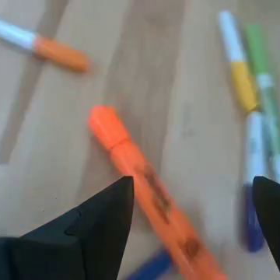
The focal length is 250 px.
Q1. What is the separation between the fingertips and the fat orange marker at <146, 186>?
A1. 3.7 cm

